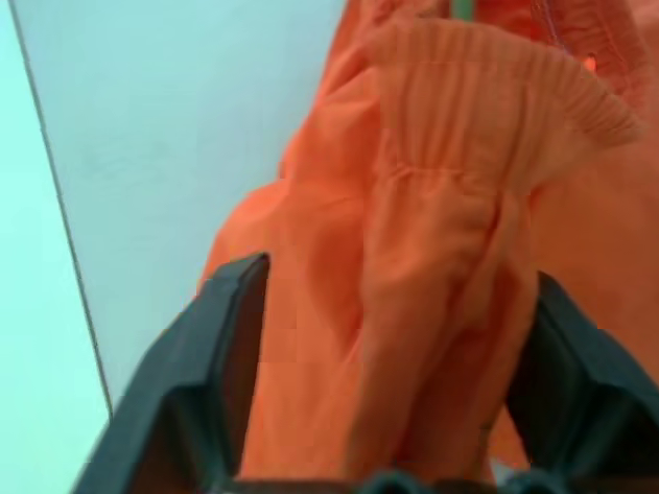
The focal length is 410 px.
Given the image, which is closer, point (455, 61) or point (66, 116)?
point (455, 61)

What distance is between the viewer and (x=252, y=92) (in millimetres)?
269

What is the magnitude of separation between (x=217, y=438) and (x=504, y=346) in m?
0.05

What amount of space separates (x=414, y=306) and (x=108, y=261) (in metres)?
0.26

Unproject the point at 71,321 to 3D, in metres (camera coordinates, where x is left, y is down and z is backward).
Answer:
(0.170, 0.049, -0.267)

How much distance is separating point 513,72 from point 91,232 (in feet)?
0.94

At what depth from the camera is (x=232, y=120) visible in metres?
0.27

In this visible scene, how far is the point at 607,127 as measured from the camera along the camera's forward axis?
0.252 ft

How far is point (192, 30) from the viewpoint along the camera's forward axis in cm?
29.9

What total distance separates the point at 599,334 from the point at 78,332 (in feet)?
0.94

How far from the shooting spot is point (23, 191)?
30.7 cm

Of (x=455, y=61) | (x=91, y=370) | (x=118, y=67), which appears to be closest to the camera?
(x=455, y=61)

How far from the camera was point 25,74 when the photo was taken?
340 millimetres

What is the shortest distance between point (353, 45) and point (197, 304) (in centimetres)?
11.1

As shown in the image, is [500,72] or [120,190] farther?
[120,190]

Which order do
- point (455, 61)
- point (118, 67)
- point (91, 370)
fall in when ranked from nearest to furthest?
point (455, 61), point (91, 370), point (118, 67)

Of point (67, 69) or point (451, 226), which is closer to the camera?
point (451, 226)

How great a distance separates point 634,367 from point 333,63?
13.3 centimetres

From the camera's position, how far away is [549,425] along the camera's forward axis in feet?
0.23

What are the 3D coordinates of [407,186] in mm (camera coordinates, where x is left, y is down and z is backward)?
(-14, -11, -73)

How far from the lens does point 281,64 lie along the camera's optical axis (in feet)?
0.88

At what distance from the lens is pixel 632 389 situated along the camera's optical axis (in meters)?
0.06

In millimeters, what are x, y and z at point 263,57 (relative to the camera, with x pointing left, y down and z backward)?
(44, -127, -273)
